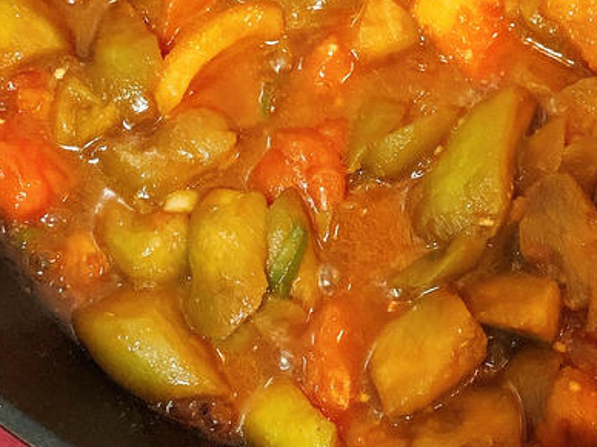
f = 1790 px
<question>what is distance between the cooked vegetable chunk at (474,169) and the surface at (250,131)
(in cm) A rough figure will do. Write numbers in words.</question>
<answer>Six centimetres</answer>
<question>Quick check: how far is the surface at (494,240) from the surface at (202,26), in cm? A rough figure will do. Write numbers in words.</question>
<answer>Nine centimetres</answer>
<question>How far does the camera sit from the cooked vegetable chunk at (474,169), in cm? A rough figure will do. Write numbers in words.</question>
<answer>Forty-one centimetres</answer>
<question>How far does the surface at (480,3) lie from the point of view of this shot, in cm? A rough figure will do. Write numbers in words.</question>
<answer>Forty-four centimetres</answer>
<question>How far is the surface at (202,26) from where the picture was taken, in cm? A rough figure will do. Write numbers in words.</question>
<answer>Forty-three centimetres</answer>
